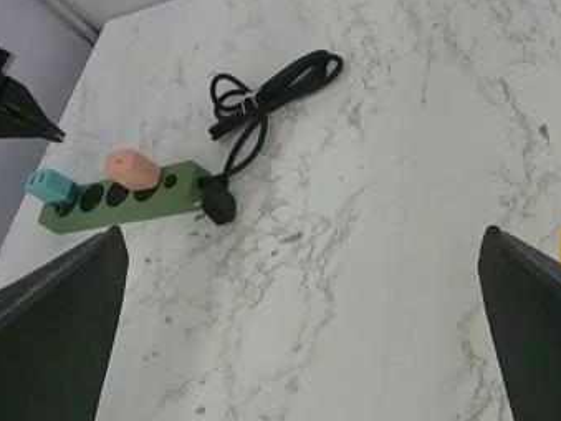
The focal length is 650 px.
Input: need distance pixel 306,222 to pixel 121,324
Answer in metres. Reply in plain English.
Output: Going straight from pixel 306,222 to pixel 121,324 covers 0.226 m.
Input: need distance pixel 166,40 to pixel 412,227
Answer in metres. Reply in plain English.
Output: Going straight from pixel 166,40 to pixel 412,227 covers 0.520 m.
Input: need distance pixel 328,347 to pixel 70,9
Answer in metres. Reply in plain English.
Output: Going straight from pixel 328,347 to pixel 70,9 covers 0.750 m.
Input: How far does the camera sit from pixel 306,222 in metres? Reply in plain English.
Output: From the lens, pixel 306,222 is about 0.601 m away.
